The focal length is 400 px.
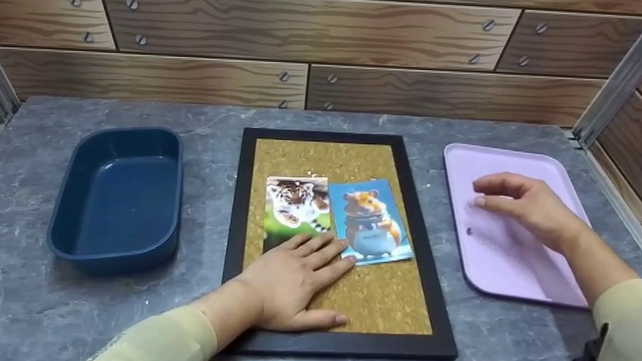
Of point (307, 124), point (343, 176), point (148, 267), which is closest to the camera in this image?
point (148, 267)

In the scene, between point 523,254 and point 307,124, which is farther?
point 307,124

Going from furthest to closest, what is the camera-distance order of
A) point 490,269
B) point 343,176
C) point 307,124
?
point 307,124, point 343,176, point 490,269

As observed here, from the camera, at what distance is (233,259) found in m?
0.557

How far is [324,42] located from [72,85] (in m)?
0.502

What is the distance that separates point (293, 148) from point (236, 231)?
203 millimetres

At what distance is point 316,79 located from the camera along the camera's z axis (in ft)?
2.537

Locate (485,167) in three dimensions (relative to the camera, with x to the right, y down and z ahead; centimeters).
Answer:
(29.5, -2.3, 74.2)

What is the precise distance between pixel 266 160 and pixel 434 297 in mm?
344

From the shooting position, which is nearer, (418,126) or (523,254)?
(523,254)

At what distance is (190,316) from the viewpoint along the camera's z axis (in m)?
0.405

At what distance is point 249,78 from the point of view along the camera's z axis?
2.495 feet

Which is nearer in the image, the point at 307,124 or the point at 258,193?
the point at 258,193

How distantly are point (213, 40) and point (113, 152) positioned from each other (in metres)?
0.261

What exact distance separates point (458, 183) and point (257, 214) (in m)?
0.353

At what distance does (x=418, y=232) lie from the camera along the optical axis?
2.048 feet

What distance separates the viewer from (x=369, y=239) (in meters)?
0.611

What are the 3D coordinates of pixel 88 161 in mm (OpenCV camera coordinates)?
(-360, -30, 596)

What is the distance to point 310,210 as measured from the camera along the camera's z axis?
634mm

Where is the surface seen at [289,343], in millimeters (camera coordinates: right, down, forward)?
(-39, 201, 499)

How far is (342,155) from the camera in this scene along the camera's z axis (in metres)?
0.721

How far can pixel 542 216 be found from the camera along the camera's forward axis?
1.825 feet

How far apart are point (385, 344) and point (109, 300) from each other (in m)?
0.364
